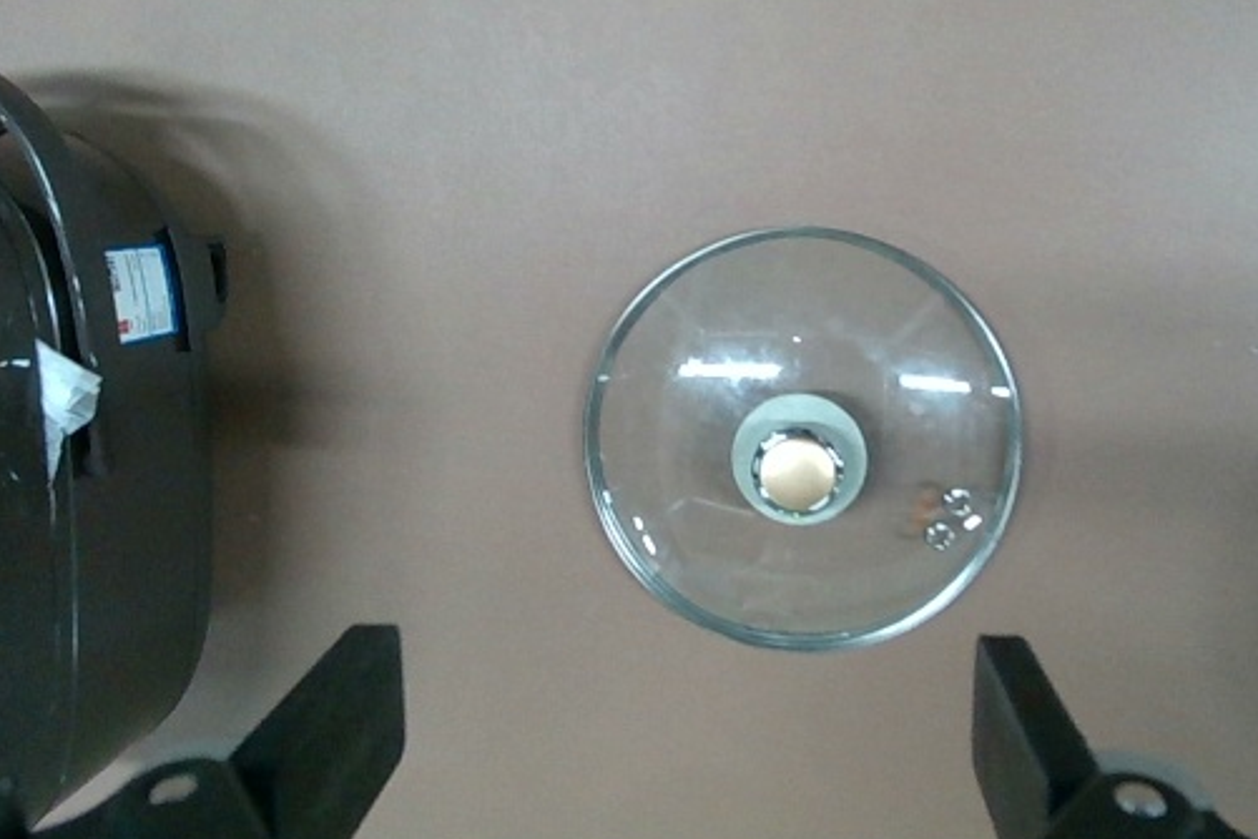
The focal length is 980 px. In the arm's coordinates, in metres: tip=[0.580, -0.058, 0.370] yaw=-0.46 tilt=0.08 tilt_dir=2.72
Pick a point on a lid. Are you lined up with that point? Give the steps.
Lid: at (807, 410)
Going straight down, the gripper lands at: (791, 370)
Gap right in the image: about 0.009 m
Gap up in the image: about -0.017 m
Image right, in the arm's axes = (cos(yaw), sin(yaw)) = (cos(-0.46), sin(-0.46)) = (0.896, -0.444)
Image up, in the arm's axes = (-sin(yaw), cos(yaw)) = (0.444, 0.896)
Move = gap right * image right + gap up * image up = 0.009 * (0.896, -0.444) + (-0.017) * (0.444, 0.896) = (0.001, -0.019) m
Goal = tip + move = (0.580, -0.058) + (0.001, -0.019) = (0.581, -0.077) m
Distance to move = sqrt(0.001^2 + (-0.019)^2) = 0.019 m
Lined up (within 0.02 m)? 0.019 < 0.02, so yes
